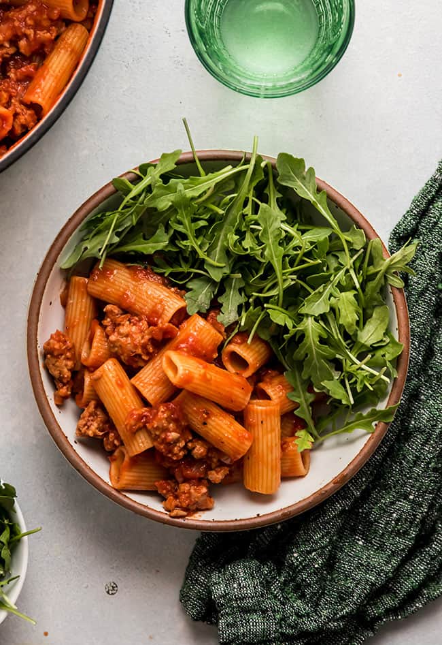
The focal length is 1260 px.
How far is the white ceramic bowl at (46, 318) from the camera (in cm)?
67.9
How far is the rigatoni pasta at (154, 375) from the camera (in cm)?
67.3
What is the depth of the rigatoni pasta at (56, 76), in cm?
67.8
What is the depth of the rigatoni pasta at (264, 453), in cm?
67.6
